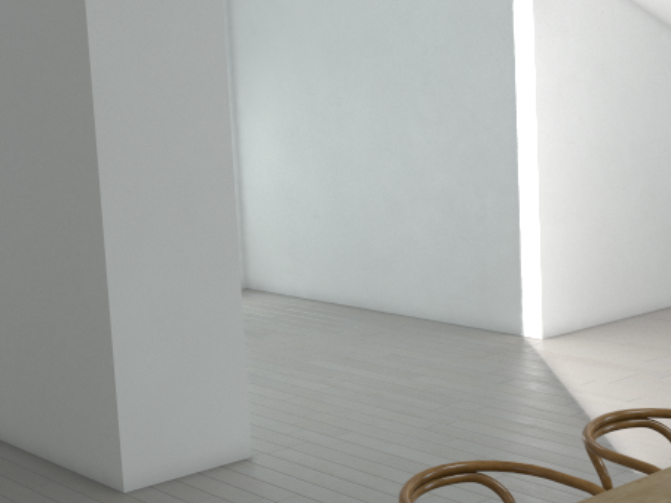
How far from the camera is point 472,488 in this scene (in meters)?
5.71

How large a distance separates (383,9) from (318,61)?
853 millimetres

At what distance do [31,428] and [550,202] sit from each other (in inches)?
146

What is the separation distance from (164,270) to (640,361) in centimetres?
327

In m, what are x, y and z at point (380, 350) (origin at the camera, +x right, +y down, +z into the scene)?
(0.29, 0.64, 8.52)

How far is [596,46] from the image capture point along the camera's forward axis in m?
8.71

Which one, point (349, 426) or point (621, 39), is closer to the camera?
point (349, 426)

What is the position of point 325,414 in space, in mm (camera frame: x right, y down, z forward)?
(-51, 875, 7048)

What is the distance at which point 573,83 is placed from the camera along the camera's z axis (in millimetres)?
8602

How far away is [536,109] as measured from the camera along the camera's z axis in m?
8.40

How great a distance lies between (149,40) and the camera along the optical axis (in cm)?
582

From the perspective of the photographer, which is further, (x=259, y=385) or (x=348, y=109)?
(x=348, y=109)

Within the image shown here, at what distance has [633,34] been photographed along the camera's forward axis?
352 inches

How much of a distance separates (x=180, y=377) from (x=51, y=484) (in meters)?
0.78

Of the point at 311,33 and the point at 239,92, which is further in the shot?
the point at 239,92

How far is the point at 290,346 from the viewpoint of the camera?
8.79 m

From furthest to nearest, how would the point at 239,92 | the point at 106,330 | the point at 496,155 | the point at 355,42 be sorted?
the point at 239,92 > the point at 355,42 > the point at 496,155 > the point at 106,330

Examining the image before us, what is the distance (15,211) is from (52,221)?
380 mm

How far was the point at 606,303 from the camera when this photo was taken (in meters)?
8.99

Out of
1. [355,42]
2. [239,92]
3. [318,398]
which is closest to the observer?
[318,398]

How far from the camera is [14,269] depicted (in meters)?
6.51

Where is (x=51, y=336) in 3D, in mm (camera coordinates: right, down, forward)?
(-1350, 402, 6285)

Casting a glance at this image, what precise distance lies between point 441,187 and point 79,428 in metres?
3.78
